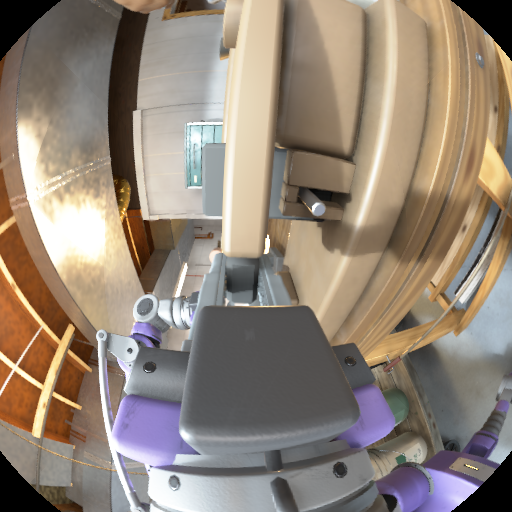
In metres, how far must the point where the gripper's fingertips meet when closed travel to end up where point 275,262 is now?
0.457

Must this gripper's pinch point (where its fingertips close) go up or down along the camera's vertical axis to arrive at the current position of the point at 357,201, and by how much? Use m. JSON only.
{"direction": "up", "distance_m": 0.055}

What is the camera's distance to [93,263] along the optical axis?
94.1 centimetres

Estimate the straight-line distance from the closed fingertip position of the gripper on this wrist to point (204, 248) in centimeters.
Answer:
471.6

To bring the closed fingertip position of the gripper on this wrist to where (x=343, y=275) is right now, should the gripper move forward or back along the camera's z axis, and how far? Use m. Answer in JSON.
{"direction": "forward", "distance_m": 0.025}

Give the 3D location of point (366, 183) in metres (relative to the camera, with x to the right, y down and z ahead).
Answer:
(0.095, -0.063, 0.141)

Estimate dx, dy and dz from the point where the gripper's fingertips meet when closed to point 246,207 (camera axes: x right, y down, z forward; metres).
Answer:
(0.007, -0.034, -0.057)

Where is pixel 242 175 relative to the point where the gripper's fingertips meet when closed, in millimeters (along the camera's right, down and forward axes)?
(5, -51, -65)

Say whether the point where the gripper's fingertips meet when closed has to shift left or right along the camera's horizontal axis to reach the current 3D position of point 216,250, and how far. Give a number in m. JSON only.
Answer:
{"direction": "left", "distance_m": 0.117}

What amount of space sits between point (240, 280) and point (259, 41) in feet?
0.536

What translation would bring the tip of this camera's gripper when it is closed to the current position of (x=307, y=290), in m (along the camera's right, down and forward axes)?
(0.089, 0.046, 0.110)

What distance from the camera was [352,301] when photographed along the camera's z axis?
0.223 meters

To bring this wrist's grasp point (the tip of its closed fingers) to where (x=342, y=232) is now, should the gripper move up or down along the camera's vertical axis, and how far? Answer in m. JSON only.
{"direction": "up", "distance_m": 0.030}

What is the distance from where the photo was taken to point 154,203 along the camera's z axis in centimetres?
182.4

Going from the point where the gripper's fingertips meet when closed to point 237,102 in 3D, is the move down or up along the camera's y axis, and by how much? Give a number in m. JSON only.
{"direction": "up", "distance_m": 0.091}

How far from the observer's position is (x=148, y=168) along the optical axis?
1596 mm

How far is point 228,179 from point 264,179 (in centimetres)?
2.1

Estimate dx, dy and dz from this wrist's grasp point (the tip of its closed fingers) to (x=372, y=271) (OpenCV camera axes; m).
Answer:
(0.146, 0.012, 0.026)

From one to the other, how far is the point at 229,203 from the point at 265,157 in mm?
34

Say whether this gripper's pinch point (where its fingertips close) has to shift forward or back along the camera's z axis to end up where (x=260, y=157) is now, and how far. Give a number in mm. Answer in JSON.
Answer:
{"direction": "back", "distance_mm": 69}
